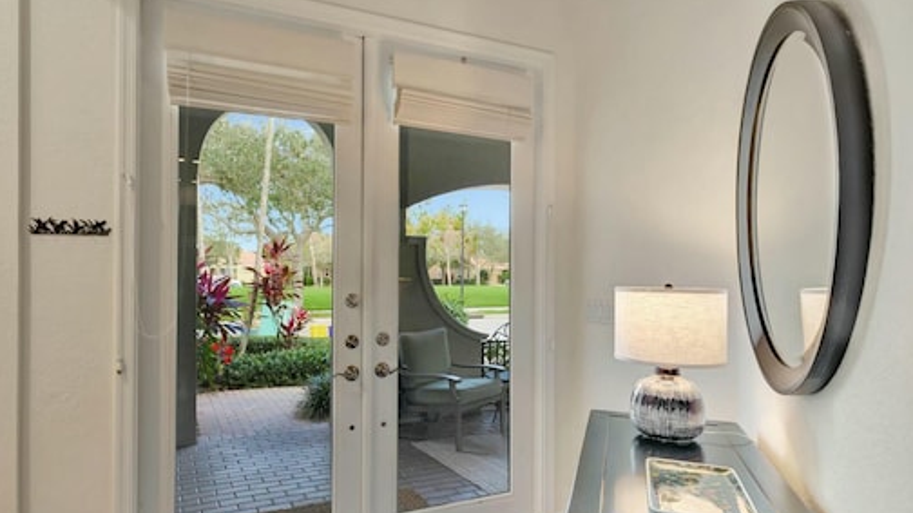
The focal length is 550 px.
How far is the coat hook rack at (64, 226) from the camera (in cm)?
192.0
